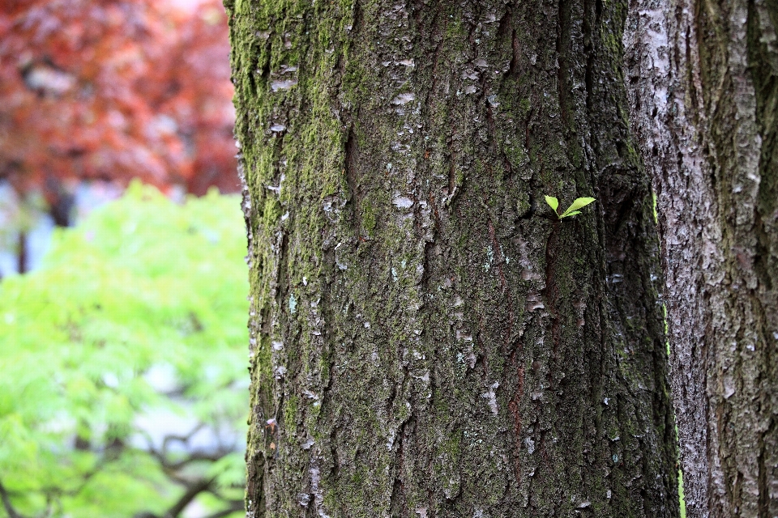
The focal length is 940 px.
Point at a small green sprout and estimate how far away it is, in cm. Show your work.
Location: (570, 208)
Edges: (549, 205), (593, 201)
Span in the image = sqrt((593 - 549)^2 + (205 - 201)^2) = 44 px
Physical span: about 4.2 cm
Distance = focal length * physical span / span in the image = 940 * 4.2 / 44 = 89.7 cm
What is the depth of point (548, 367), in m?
0.883
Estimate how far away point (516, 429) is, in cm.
87.4
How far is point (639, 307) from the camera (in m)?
0.973
